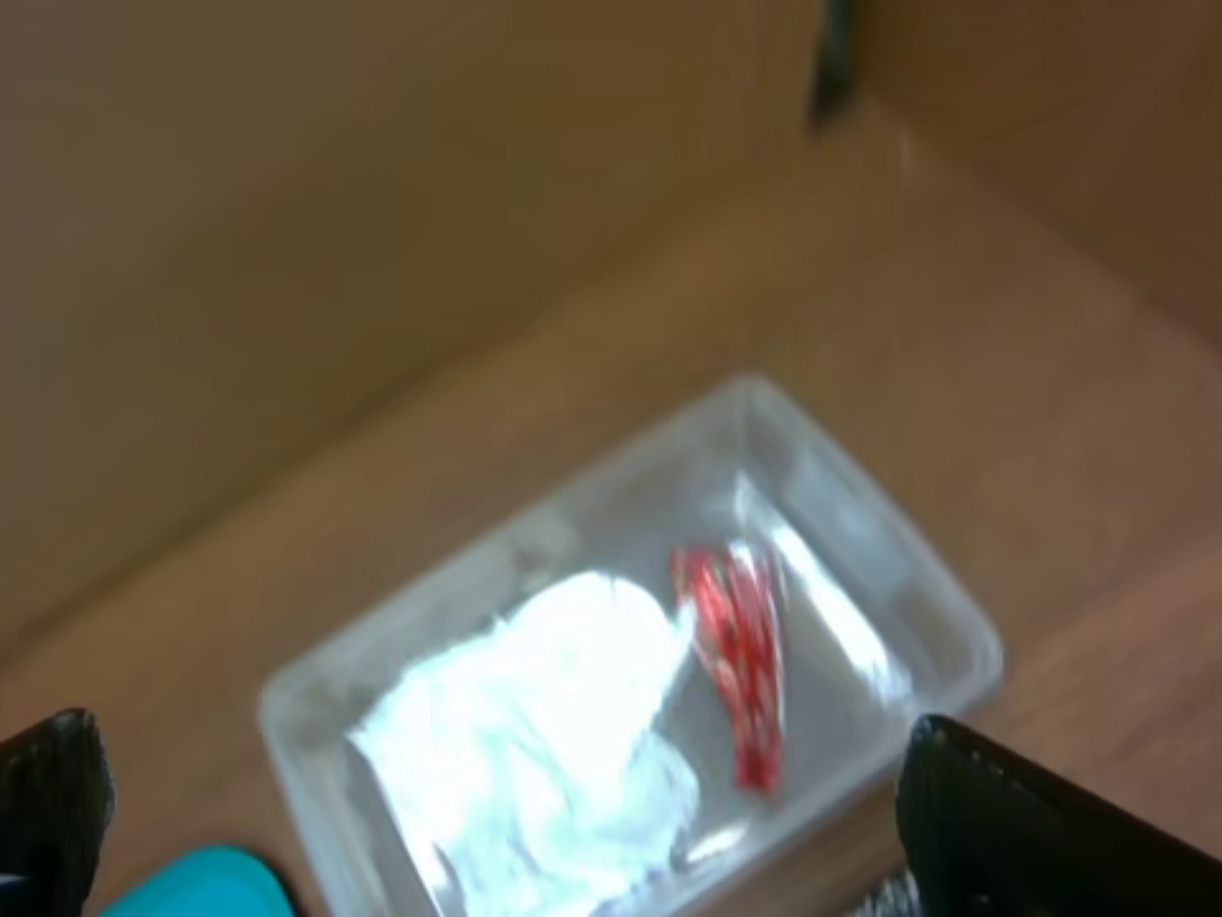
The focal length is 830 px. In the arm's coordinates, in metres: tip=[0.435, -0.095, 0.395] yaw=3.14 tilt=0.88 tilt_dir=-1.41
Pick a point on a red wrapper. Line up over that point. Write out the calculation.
Red wrapper: at (729, 576)
Going straight down, the gripper lands at: (636, 819)
Gap right in the picture: about 0.060 m
Gap up in the picture: about 0.129 m
Picture right, in the arm's axes = (cos(yaw), sin(yaw)) = (cos(3.14), sin(3.14)) = (-1.000, 0.002)
Picture up, in the arm's axes = (-sin(yaw), cos(yaw)) = (-0.002, -1.000)
Move = gap right * picture right + gap up * picture up = 0.060 * (-1.000, 0.002) + 0.129 * (-0.002, -1.000) = (-0.060, -0.129) m
New position = tip + move = (0.435, -0.095) + (-0.060, -0.129) = (0.375, -0.224) m
Length of the move = sqrt((-0.060)^2 + (-0.129)^2) = 0.142 m
Lined up before moving (within 0.02 m)? 0.142 >= 0.02, so no
